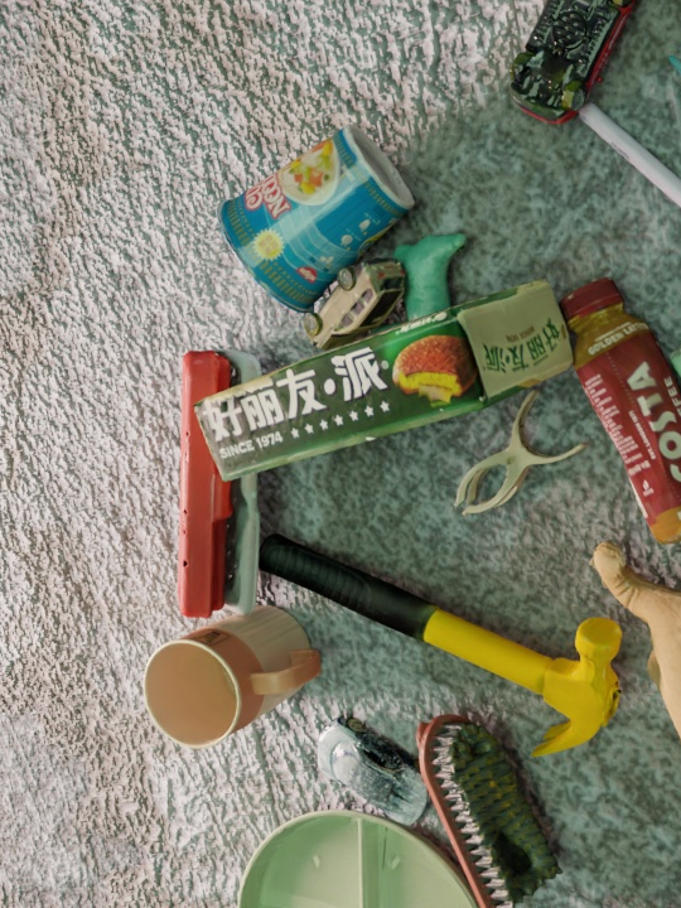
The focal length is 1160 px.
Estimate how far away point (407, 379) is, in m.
0.736
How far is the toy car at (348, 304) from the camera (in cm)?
81.3
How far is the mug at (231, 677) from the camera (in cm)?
87.5
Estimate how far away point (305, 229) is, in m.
0.759
